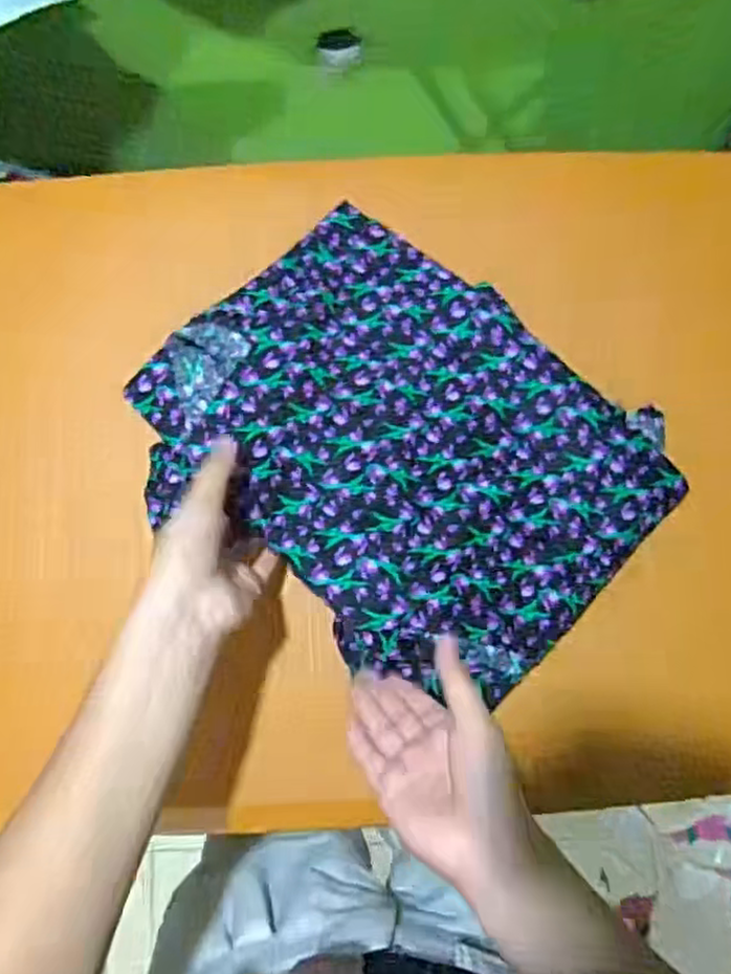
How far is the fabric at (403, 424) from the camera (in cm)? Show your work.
Edge pixels: (198, 314), (591, 605)
Actual size ≈ 33.0 cm
Apparent size = √((591 - 198)² + (605 - 314)²) = 489 px
Focal length ≈ 720 px
Distance from the camera = focal length · actual size / apparent size = 720 · 33.0 / 489 = 48.6 cm
